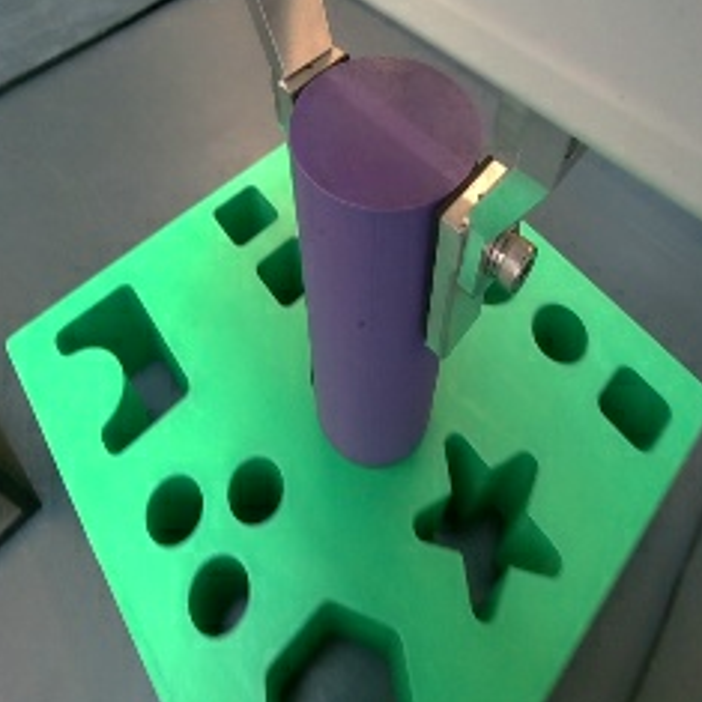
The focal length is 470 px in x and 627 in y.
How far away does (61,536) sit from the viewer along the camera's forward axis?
0.728 ft

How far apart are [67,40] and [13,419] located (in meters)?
0.270

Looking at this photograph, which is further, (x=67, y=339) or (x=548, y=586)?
(x=67, y=339)

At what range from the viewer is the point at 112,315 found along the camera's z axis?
9.04 inches

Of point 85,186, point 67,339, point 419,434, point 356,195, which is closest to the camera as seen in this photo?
point 356,195

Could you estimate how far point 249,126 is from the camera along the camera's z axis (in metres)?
0.355

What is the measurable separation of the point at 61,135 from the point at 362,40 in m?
0.250

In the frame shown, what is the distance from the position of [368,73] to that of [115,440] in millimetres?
154

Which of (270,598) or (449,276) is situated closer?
(449,276)

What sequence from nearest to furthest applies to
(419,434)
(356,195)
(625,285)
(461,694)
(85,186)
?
(356,195) < (461,694) < (419,434) < (625,285) < (85,186)

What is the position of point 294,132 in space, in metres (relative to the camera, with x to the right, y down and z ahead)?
(-0.014, -0.042, 0.120)

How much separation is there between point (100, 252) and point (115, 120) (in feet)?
0.340

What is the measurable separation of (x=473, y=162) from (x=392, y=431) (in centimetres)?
7.9

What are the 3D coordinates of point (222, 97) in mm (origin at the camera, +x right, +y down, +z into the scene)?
(-102, -151, 370)

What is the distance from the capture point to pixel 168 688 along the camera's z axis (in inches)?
5.95

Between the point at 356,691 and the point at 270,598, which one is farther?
the point at 356,691

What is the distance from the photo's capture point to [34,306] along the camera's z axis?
0.280 m

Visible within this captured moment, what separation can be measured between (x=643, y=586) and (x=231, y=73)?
0.386 metres

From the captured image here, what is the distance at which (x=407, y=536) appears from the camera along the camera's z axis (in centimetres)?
17.5

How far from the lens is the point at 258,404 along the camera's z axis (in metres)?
0.198

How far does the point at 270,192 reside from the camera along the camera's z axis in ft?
0.834

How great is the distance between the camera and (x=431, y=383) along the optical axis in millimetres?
164

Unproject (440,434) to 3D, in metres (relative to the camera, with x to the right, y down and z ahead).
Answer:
(0.037, 0.026, 0.193)
